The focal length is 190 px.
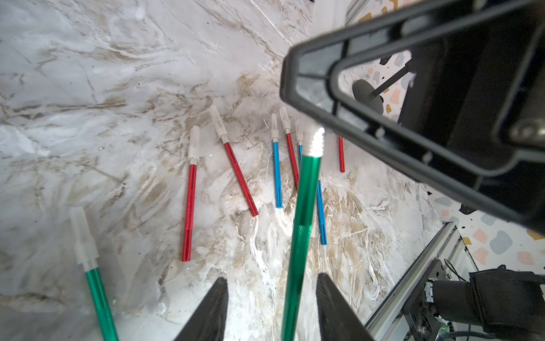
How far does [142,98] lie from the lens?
0.708ft

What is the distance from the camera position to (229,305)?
0.192 meters

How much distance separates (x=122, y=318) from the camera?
0.494ft

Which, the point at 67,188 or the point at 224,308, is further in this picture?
the point at 67,188

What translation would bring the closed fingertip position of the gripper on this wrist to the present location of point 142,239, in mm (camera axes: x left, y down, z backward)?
(115, 2, -79)

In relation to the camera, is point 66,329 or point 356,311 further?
point 356,311

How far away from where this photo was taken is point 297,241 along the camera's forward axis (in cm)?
7.8

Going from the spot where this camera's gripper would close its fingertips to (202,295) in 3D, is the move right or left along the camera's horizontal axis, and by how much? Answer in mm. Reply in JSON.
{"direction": "left", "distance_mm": 64}

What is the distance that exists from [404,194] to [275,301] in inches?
16.80

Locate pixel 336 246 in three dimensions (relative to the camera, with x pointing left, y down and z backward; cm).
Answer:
(-10.4, 10.0, -29.6)

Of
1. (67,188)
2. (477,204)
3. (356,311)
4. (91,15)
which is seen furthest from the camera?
(356,311)

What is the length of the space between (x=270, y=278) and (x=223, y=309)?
154mm

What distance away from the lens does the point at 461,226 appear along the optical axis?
0.564m

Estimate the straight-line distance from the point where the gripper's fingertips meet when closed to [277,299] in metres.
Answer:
0.149

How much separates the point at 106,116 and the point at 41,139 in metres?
0.050

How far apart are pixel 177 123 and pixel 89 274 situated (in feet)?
0.509

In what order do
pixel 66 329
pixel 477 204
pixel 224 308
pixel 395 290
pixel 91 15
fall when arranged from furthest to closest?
pixel 395 290, pixel 91 15, pixel 66 329, pixel 224 308, pixel 477 204

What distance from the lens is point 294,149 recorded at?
0.318 metres

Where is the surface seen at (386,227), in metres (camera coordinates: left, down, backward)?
(-0.234, 0.094, -0.384)

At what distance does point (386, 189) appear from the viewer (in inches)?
17.10

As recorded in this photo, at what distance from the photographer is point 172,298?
0.171 meters

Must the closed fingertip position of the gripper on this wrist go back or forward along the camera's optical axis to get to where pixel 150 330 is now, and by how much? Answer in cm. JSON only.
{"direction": "forward", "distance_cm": 6.1}

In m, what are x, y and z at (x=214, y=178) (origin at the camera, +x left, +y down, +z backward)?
(0.066, 0.002, -0.229)

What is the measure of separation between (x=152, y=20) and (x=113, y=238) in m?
0.264

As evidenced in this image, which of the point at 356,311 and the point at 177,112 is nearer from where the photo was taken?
the point at 177,112

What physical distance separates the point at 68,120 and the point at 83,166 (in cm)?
4.4

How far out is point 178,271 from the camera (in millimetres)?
180
